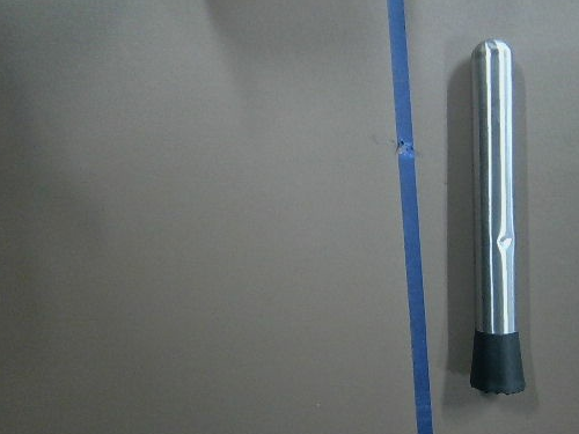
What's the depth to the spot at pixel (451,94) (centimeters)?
32.8 centimeters.

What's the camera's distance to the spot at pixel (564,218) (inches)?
12.9 inches.

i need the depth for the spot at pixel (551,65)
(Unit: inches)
12.8 inches.

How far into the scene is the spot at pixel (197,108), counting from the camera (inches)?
13.2 inches.

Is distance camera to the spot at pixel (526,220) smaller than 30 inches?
Yes.

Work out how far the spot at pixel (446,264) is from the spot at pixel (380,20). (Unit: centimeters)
15.6 centimeters.

